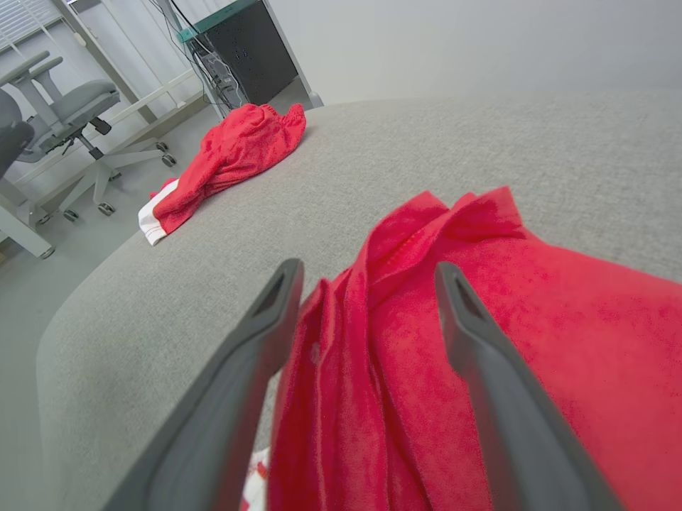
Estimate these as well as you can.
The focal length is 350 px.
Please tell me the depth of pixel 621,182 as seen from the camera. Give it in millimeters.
Estimated at 171 millimeters.
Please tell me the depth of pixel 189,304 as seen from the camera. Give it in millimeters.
Estimated at 271 millimeters.
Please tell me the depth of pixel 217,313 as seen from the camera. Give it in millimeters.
Estimated at 246 millimeters.
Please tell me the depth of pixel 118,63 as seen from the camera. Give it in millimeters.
Estimated at 2590 millimeters.
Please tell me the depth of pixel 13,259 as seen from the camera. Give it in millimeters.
Estimated at 2253 millimeters.
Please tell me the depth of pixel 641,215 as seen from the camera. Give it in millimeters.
Estimated at 152 millimeters.
